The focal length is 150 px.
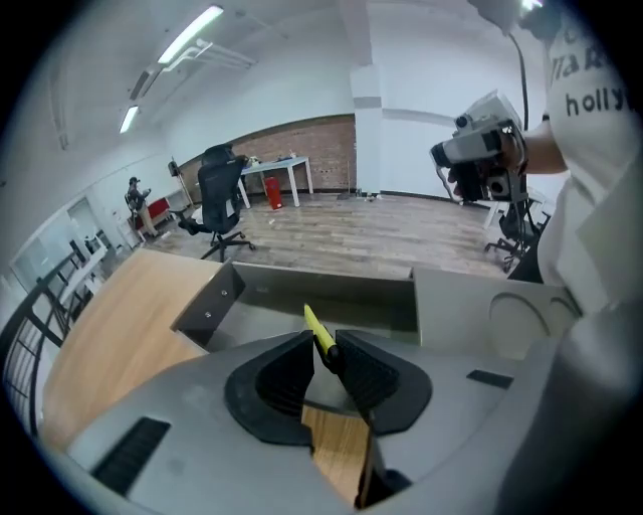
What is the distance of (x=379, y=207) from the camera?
2207mm

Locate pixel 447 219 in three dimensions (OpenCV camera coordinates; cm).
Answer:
(175.1, -53.9, 180.9)

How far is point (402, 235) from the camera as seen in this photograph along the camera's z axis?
159.8 centimetres

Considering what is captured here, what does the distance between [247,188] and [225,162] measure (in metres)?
2.751

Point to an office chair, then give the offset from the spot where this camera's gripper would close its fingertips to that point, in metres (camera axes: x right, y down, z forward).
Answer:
(219, 196), offset (-0.871, -0.549, 0.937)

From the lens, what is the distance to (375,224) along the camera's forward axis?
72.01 inches

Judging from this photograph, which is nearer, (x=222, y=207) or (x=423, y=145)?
(x=222, y=207)

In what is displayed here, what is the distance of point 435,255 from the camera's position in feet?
4.271

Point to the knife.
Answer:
[317,329]

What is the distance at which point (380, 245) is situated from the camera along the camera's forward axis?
4.926 feet

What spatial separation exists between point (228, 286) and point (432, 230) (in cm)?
206.7

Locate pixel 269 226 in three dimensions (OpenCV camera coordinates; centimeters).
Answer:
(-79.8, -43.8, 208.6)

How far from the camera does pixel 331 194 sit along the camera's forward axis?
9.355 ft

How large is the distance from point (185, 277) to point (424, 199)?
124.88 inches

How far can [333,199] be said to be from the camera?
2618 mm

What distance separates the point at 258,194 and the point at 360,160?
244.1cm

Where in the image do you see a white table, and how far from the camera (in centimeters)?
(294, 186), 231.0 centimeters

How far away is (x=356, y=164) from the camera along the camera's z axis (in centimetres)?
246.6

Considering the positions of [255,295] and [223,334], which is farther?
[255,295]

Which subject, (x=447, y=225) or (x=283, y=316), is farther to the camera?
(x=447, y=225)
